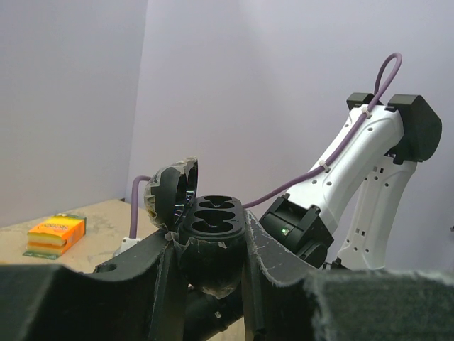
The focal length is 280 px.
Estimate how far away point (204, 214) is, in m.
0.12
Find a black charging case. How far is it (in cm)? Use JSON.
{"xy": [211, 226], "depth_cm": 11.3}
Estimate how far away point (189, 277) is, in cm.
9.7
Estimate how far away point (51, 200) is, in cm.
76.4
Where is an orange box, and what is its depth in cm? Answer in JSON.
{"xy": [55, 234], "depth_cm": 58.3}
